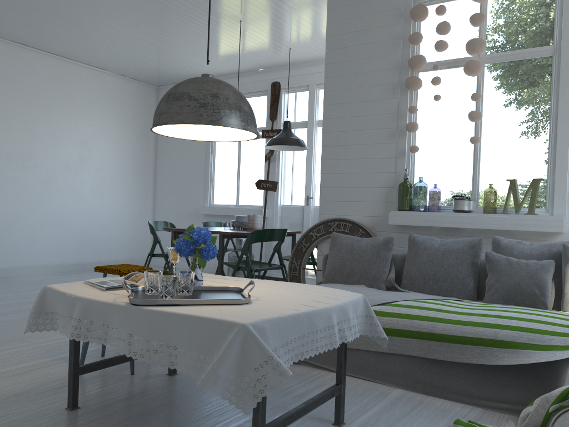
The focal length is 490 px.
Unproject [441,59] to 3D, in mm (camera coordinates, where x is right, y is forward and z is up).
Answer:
(1506, 4726, 1559)

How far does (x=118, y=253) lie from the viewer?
31.3 feet

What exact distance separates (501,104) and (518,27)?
0.68 meters

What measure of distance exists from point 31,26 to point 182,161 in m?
3.54

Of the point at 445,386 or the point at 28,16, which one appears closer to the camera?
the point at 445,386

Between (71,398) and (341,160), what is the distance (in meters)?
3.46

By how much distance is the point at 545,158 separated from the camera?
4.23m

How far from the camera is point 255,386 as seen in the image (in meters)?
2.03

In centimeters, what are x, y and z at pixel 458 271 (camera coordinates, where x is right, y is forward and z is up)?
(141, 399, -40)

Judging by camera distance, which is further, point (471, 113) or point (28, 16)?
point (28, 16)

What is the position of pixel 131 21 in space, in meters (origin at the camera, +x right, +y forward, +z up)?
(-2.07, 6.68, 2.72)

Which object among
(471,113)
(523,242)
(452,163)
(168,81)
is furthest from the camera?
(168,81)

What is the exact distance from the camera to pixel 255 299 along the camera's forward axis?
2.50 m

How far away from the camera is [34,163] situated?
8065 millimetres

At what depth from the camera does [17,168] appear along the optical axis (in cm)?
783

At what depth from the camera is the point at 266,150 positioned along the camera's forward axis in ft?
28.3

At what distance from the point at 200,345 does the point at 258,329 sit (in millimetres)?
262

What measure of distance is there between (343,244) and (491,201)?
825cm

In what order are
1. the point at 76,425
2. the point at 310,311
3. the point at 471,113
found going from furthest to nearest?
the point at 471,113 → the point at 76,425 → the point at 310,311

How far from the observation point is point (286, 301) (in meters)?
2.50

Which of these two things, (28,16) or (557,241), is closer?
(557,241)

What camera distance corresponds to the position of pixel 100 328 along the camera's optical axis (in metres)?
2.36

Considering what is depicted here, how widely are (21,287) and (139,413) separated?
4886 millimetres
